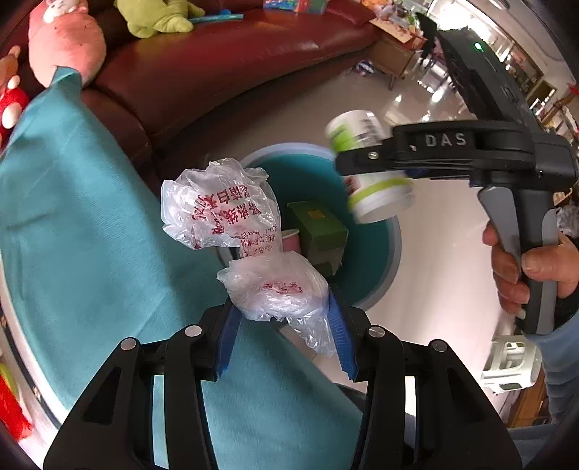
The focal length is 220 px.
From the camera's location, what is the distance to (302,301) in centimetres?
10.6

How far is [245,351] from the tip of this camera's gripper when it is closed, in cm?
4.9

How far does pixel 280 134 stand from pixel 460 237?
1029 millimetres

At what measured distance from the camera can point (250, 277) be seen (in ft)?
0.35

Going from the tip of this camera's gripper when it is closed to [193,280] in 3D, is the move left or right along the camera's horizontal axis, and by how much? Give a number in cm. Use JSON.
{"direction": "left", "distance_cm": 6.2}

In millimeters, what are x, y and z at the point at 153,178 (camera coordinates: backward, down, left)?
(-490, -145, 332)

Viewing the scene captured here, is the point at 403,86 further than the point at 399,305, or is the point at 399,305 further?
the point at 403,86

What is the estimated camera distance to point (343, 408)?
128 millimetres

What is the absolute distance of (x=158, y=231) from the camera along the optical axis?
0.14 meters

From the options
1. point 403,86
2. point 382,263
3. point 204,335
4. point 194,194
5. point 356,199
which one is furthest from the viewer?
point 403,86

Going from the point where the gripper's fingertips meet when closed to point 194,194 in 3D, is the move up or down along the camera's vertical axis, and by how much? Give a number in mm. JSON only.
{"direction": "up", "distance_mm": 55}

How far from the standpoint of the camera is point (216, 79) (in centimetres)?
41.5

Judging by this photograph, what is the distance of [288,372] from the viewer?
0.432ft

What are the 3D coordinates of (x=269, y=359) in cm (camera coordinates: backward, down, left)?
(-13.2, 8.3, 0.9)

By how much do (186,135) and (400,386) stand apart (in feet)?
1.97

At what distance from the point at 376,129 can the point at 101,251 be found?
0.24 metres

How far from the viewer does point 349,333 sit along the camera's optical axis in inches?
2.97

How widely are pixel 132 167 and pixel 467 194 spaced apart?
1615 mm

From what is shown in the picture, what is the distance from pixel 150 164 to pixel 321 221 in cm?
42.1

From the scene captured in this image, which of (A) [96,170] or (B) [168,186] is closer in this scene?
(B) [168,186]

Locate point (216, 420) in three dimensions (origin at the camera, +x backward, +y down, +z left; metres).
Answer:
(-0.106, 0.125, 0.045)

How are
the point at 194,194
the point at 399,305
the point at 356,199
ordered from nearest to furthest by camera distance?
the point at 194,194 < the point at 356,199 < the point at 399,305

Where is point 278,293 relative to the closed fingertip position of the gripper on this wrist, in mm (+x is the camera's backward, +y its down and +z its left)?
(25, -6, 2)

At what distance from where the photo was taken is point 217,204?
0.10 meters

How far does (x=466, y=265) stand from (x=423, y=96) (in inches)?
69.66

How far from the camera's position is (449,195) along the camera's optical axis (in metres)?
0.99

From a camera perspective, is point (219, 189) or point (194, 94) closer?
point (219, 189)
